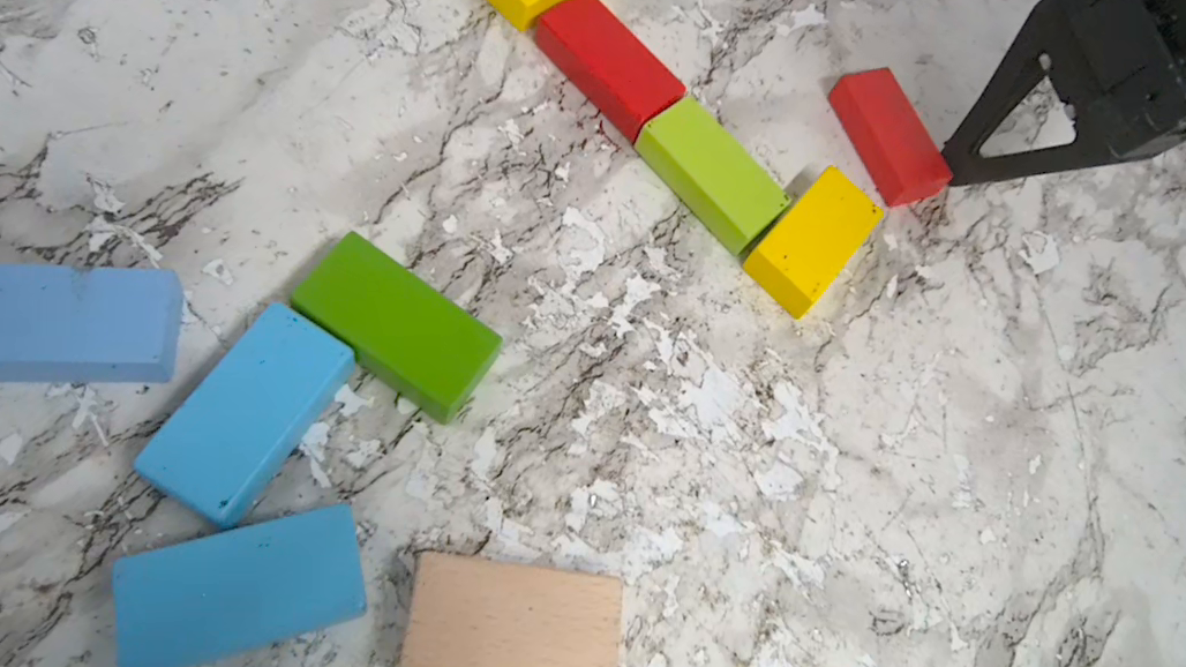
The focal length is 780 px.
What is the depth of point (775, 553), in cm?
26.3
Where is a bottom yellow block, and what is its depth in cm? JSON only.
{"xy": [822, 229], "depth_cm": 31.2}
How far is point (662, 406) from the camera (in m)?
0.27
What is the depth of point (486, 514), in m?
0.24
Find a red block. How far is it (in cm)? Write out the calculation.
Position in the image: (583, 37)
Endpoints: (554, 6), (658, 114)
Size in the image = sqrt((658 - 554)**2 + (114 - 6)**2) = 150 px
True size ~ 6.2 cm
Depth = focal length * true size / size in the image = 780 * 6.2 / 150 = 32.2 cm
